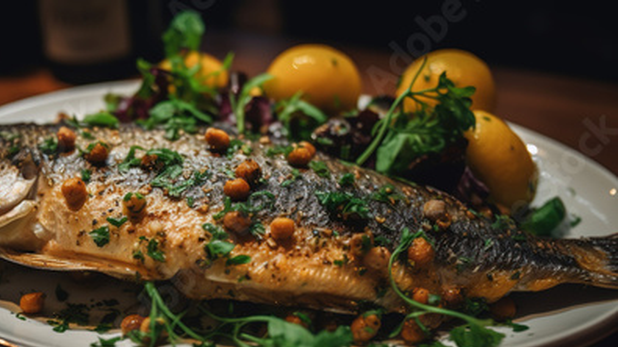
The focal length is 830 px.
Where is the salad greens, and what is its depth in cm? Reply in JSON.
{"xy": [421, 125], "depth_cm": 43.3}
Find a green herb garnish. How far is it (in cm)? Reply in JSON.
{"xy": [457, 333], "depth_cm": 33.3}
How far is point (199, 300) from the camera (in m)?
0.37
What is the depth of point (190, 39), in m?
0.55
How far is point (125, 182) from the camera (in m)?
0.38
